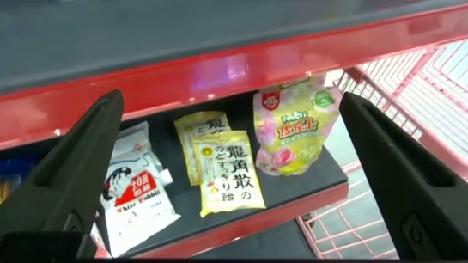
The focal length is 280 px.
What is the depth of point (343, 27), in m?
0.270
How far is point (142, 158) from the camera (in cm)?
59.5
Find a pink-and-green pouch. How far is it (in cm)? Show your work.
Position in the image: (291, 125)
Endpoints: (254, 127), (334, 122)
Span in pixels = √((334 − 254)² + (127 − 122)²) = 80 px
Physical span ≈ 15.9 cm
Depth = focal length × physical span ÷ span in pixels = 280 × 15.9 ÷ 80 = 55.6 cm
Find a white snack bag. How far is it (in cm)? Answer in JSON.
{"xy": [136, 198], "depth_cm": 55.1}
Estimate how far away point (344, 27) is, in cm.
27.0
